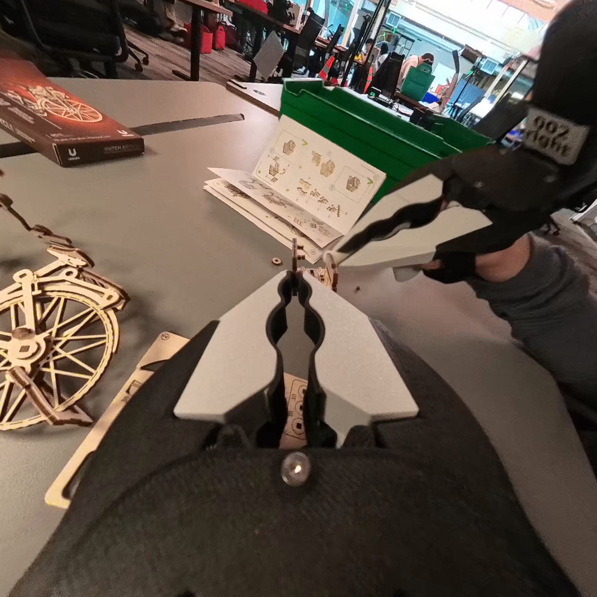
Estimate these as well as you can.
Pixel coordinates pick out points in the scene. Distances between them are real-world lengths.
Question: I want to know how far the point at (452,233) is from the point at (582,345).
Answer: 8.2 inches.

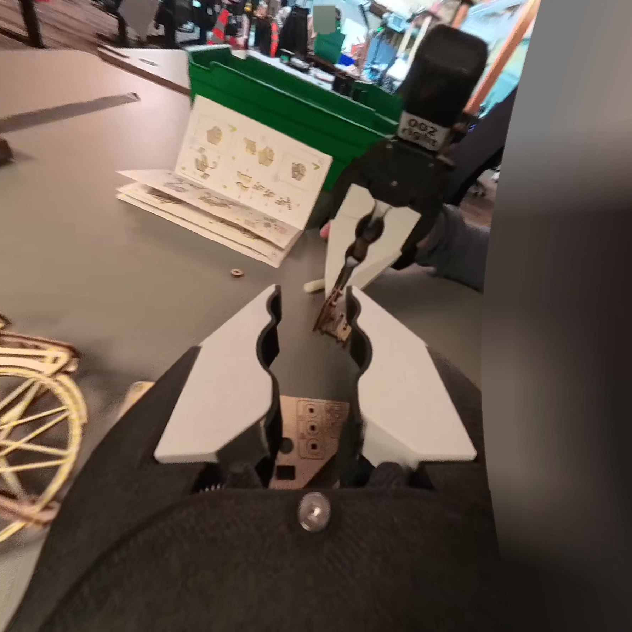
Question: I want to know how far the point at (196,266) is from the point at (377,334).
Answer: 7.6 inches.

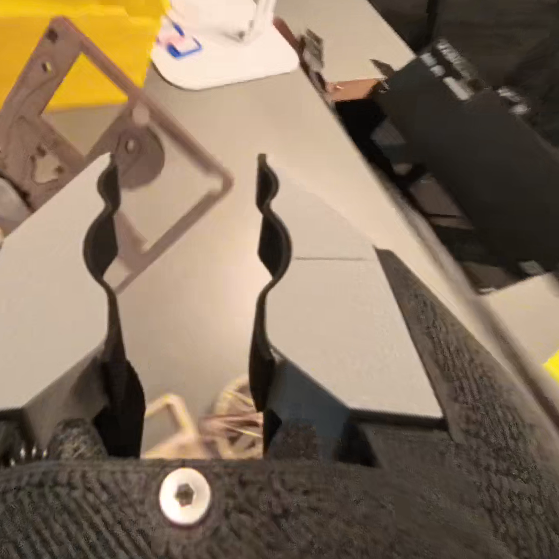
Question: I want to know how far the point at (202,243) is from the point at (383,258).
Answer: 9.5 inches.

